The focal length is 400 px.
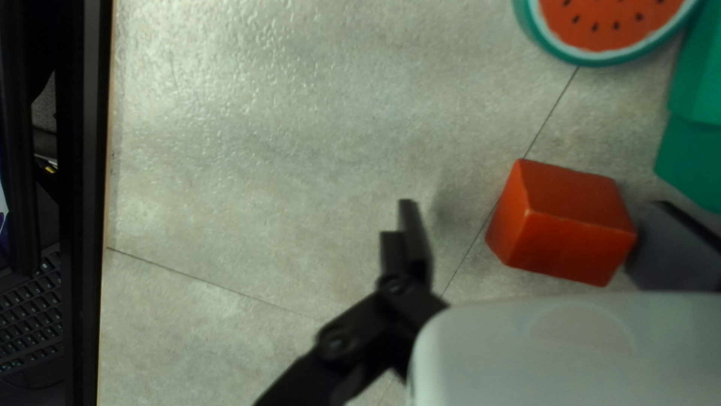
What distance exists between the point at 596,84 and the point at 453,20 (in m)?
0.057

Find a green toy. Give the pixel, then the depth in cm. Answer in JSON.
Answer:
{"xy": [699, 143], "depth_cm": 13.0}

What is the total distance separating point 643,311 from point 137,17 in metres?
0.184

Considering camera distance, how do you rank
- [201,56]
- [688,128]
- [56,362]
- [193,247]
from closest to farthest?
[688,128] < [201,56] < [193,247] < [56,362]

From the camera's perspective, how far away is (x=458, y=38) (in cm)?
14.4

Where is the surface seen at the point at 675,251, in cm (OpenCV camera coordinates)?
(10.2, 1.5, 13.0)

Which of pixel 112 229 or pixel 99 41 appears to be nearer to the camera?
pixel 99 41

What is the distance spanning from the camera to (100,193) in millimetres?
193

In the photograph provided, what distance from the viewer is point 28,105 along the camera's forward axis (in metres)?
0.159

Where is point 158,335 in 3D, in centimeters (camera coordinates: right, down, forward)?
(-11.8, 7.7, 23.5)

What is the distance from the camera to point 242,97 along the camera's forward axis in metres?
0.163

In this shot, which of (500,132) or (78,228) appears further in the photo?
(78,228)

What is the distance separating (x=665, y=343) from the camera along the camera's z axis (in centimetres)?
7.1

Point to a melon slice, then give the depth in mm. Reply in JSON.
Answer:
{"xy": [610, 19], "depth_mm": 119}

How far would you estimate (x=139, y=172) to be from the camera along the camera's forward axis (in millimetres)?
185

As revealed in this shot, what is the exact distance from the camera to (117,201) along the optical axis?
0.637 feet

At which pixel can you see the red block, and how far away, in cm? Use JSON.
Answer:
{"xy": [564, 224], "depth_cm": 13.9}

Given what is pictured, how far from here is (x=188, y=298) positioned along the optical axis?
21.8 centimetres

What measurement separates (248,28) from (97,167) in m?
0.101

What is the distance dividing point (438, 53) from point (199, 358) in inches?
8.43
